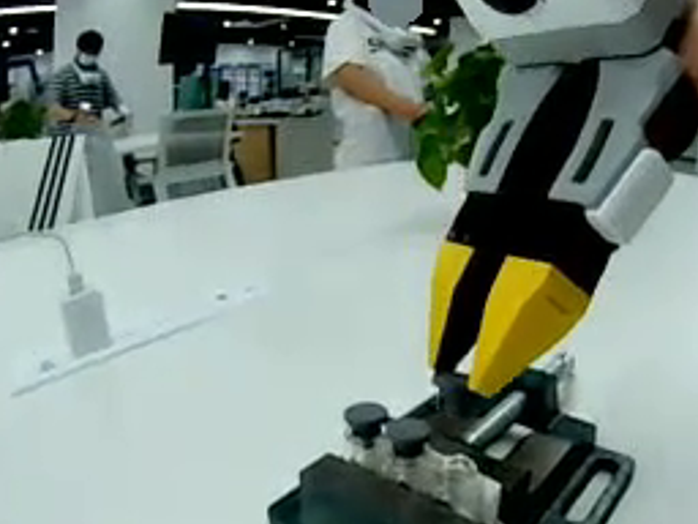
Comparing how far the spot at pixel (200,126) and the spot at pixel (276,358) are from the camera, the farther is the spot at pixel (200,126).
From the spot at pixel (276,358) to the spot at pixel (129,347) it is 14.0 cm.
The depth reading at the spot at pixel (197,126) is 303.8 cm.
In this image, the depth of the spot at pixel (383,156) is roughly 171.0 cm.
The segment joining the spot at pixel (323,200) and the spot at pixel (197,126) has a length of 214.6 cm.
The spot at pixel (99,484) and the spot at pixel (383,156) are 150.0 cm apart.
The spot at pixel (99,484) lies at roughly 29.5 cm from the camera.
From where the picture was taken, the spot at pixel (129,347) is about 48.2 cm away.
